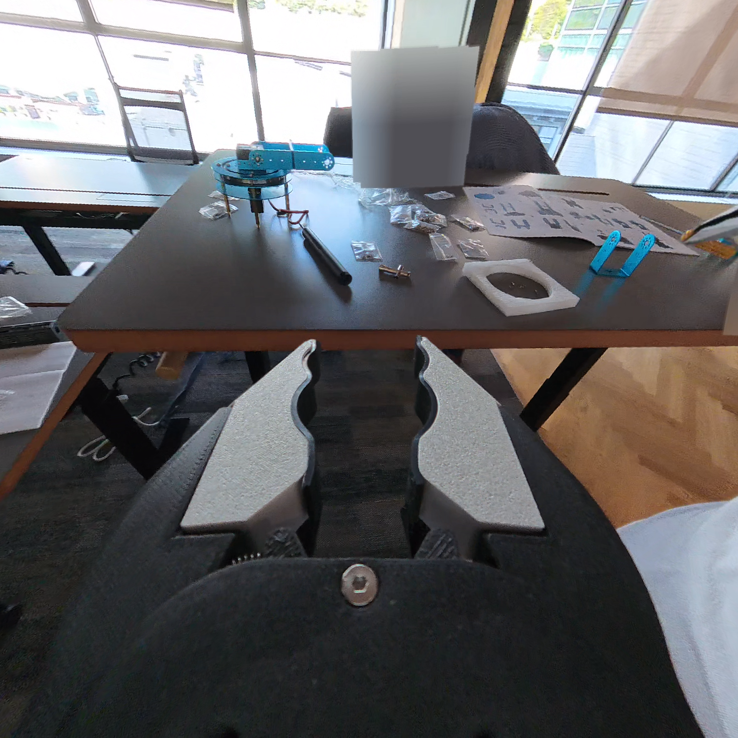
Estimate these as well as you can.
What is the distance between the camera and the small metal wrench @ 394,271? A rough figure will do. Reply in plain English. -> Relative to the camera, the small metal wrench @ 394,271 sits at a depth of 44 cm.
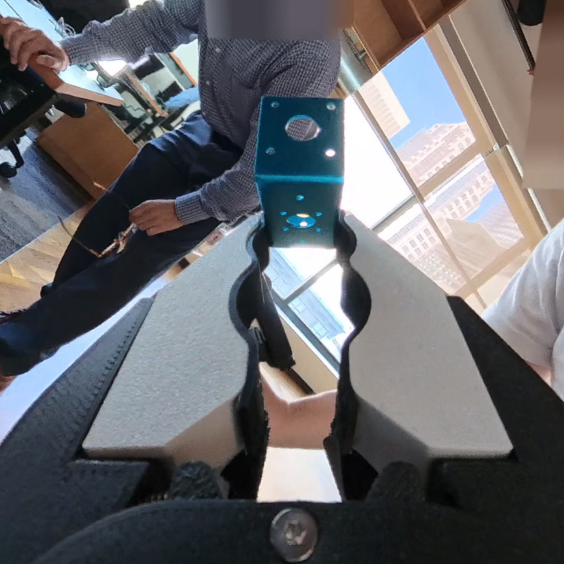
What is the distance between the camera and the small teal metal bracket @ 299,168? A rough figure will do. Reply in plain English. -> Relative to the camera, the small teal metal bracket @ 299,168 sits at a depth of 10 cm.
